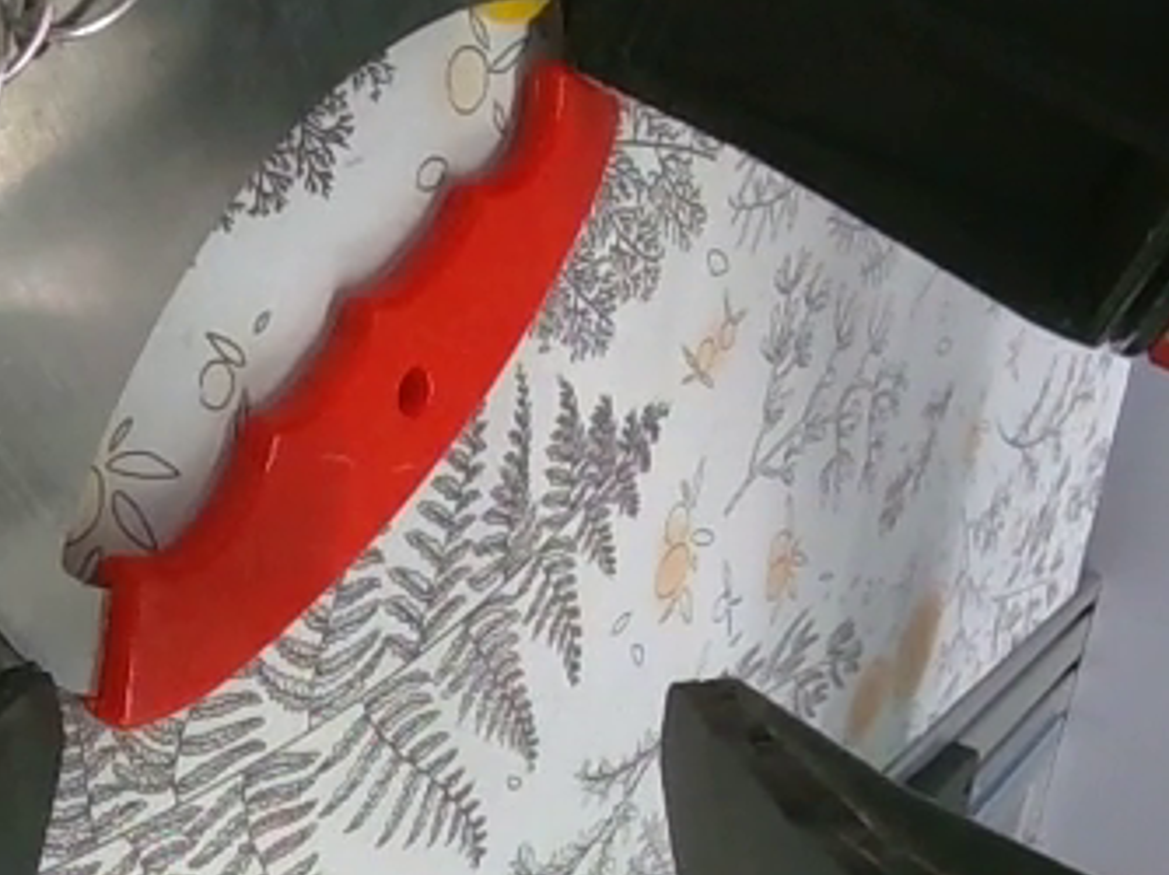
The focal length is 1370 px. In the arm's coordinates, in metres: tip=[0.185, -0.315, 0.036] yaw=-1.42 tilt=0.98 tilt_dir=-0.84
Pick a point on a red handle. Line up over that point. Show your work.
Red handle: at (327, 467)
Spot straight below the gripper: (196, 645)
Error right in the picture ≈ 0.025 m
Error up in the picture ≈ 0.016 m
Picture right, in the arm's axes = (cos(yaw), sin(yaw)) = (cos(-1.42), sin(-1.42)) = (0.150, -0.989)
Picture up, in the arm's axes = (-sin(yaw), cos(yaw)) = (0.989, 0.150)
Move = error right × picture right + error up × picture up = 0.025 × (0.150, -0.989) + 0.016 × (0.989, 0.150) = (0.020, -0.022) m
Goal = tip + move = (0.185, -0.315) + (0.020, -0.022) = (0.205, -0.337) m
Distance to move = √(0.020² + (-0.022)²) = 0.030 m
Lined up already (within 0.02 m)? 0.030 ≥ 0.02, so no
